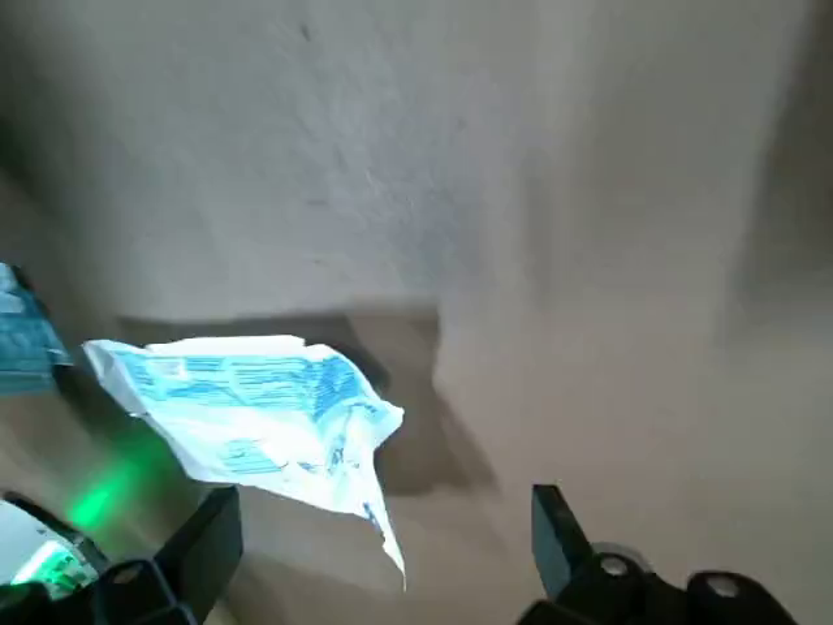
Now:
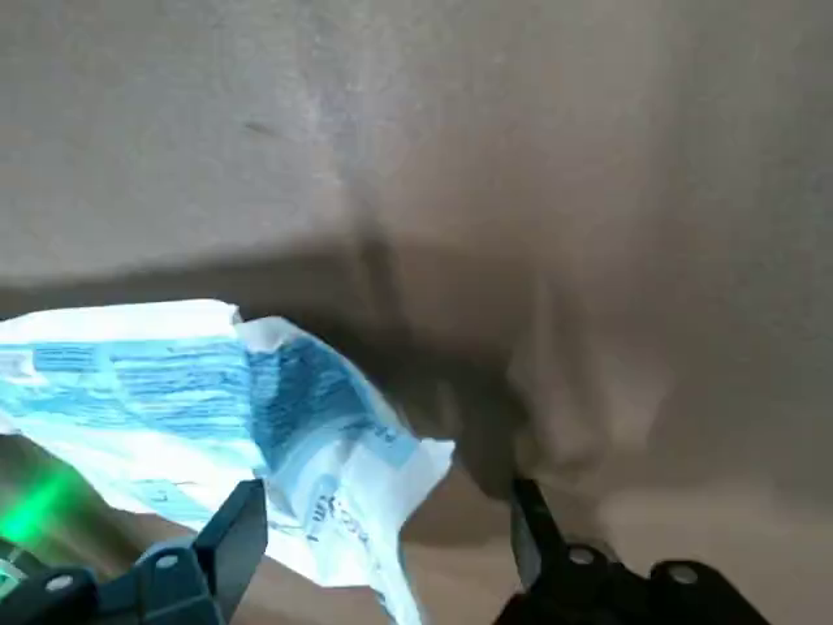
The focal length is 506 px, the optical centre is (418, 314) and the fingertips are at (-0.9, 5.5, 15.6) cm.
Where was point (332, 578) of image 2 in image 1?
[340, 505]
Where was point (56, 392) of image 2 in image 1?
[192, 384]
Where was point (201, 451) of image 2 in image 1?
[272, 418]
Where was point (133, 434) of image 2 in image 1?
[234, 409]
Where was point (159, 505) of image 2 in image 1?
[234, 462]
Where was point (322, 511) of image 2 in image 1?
[336, 458]
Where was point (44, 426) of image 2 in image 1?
[173, 407]
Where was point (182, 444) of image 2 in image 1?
[262, 414]
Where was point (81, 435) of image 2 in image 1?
[199, 411]
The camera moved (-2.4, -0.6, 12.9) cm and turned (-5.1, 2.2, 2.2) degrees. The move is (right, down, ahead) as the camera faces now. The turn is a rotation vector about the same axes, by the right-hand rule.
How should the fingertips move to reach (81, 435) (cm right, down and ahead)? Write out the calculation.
Same point in image 1: (199, 411)
Lens distortion: small
Without the rotation = (199, 411) rotated by (5.1, -2.2, -2.2) degrees = (182, 375)
Parallax in x = 182 - 81 = 101 px
Pixels from centre = 182 - 418 = -236 px
Depth = (focal length × move right - pixels from centre × move ahead) / parallax = (506 × (-2.4) - (-236) × 12.9) / 101 = (-1214.4 - (-3044.4)) / 101 = 1830 / 101 = 18.1 cm
Right of the camera ≈ -12.2 cm
Down from the camera ≈ 4.4 cm
From the fingertips = (right, down, depth) - fingertips = (-12.2, 4.4, 18.1) - (-0.9, 5.5, 15.6) = (-11.3, -1.1, 2.5) cm
Between the fingers? no
